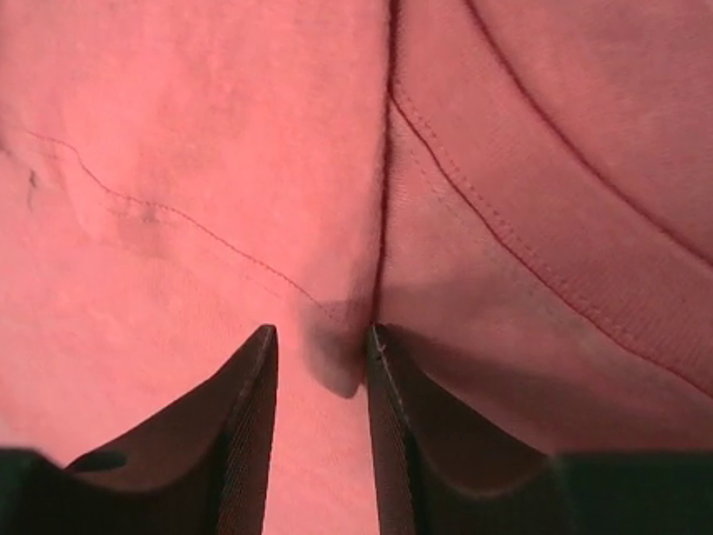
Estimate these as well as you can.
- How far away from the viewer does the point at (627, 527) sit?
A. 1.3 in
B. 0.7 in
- A. 1.3 in
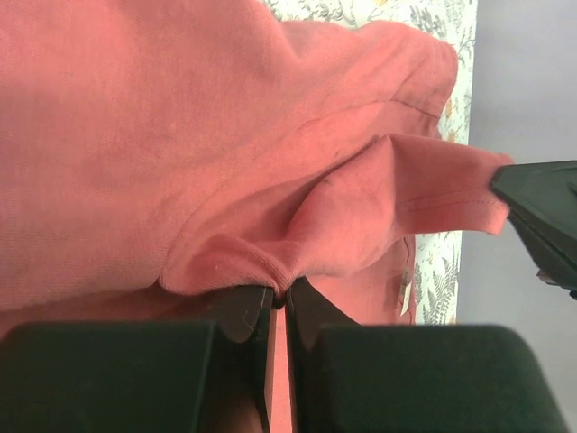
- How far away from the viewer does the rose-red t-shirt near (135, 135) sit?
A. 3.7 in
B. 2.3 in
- A. 3.7 in
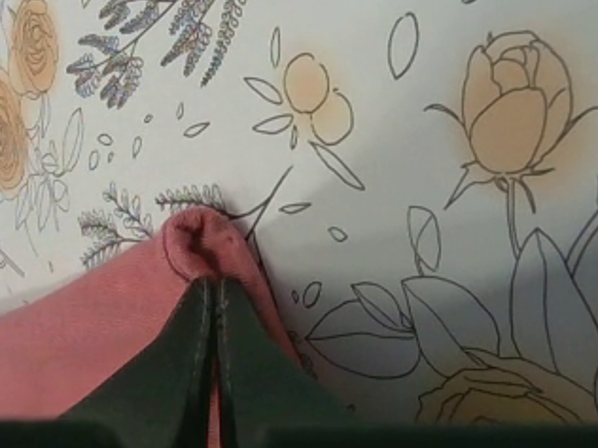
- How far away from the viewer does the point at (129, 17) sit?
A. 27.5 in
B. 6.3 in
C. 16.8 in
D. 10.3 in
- B. 6.3 in
